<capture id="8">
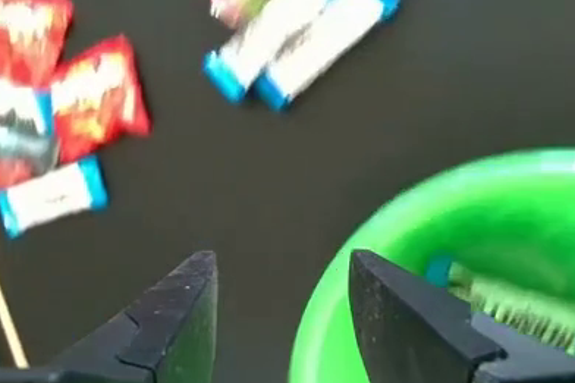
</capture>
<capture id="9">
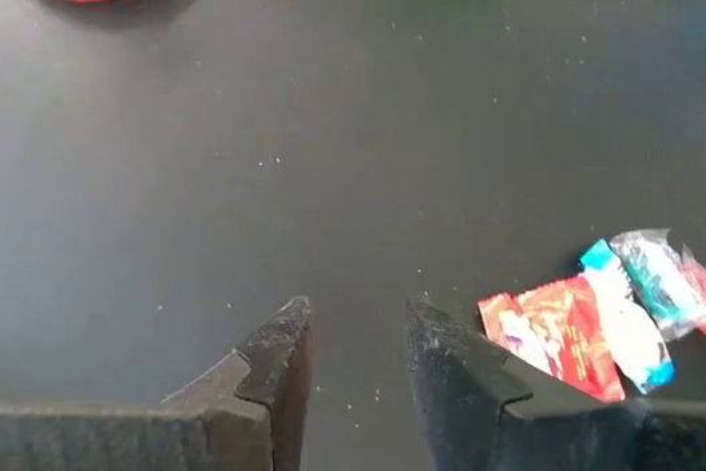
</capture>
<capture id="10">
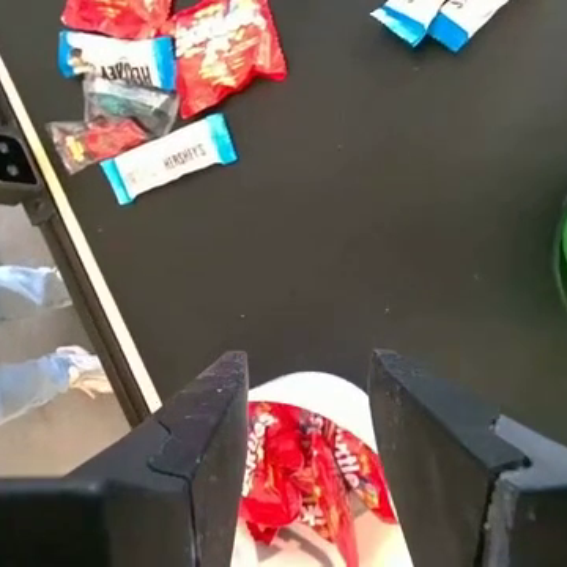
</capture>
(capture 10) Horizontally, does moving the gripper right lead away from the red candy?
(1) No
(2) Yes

2

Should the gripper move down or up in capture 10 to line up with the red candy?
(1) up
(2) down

1

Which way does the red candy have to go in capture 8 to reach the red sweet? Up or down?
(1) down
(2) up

2

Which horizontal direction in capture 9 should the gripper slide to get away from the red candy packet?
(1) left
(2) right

1

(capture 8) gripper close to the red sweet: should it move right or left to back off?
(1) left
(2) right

2

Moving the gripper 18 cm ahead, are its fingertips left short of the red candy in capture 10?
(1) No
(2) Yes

2

